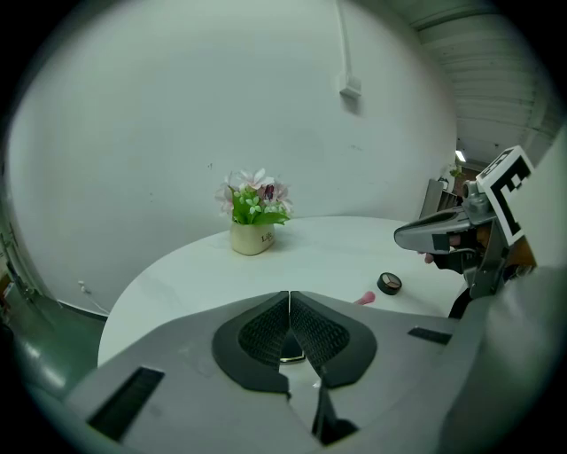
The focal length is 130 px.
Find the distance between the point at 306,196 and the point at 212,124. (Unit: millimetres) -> Approx. 425 mm
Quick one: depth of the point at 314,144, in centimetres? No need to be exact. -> Approx. 45 cm
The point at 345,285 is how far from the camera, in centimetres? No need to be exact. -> Approx. 24 cm
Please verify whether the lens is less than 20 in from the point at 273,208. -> Yep
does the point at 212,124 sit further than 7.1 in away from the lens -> Yep
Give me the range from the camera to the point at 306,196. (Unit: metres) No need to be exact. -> Approx. 0.53 m
